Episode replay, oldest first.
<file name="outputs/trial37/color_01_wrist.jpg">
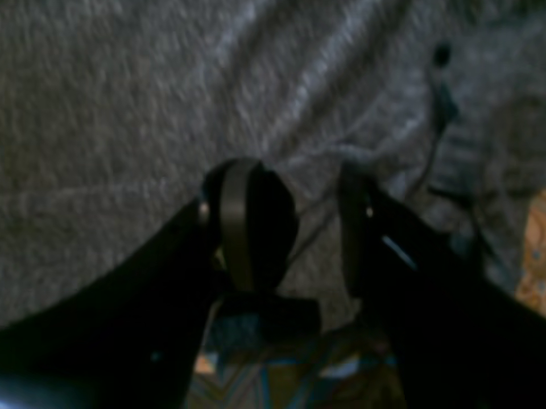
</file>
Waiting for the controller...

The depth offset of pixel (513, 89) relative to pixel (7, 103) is -3 centimeters.
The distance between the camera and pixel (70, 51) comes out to 13 centimeters.
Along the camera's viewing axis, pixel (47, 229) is 13 centimeters out.
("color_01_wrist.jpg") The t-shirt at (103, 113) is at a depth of 13 centimeters.
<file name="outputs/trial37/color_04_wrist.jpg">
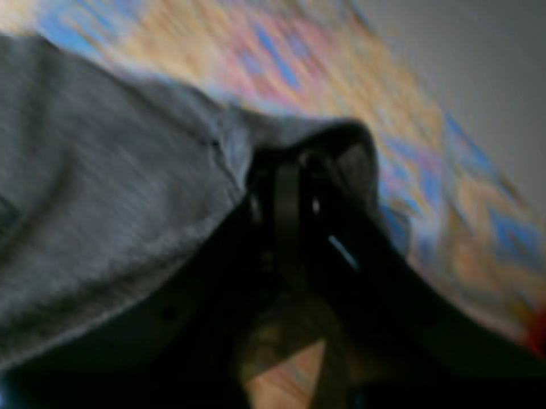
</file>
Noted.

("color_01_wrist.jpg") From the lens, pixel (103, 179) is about 13 centimeters away.
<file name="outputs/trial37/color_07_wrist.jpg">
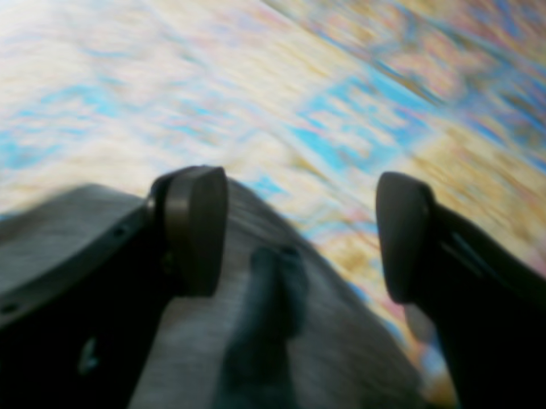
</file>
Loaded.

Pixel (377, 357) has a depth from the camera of 13 centimeters.
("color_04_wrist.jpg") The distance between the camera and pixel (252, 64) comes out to 24 centimeters.
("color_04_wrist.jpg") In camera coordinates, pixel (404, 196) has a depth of 18 centimeters.
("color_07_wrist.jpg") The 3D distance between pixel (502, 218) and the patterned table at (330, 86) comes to 15 centimeters.
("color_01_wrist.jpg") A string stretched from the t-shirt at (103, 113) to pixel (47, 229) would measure 5 centimeters.
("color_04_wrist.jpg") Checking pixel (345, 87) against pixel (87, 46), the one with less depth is pixel (345, 87).
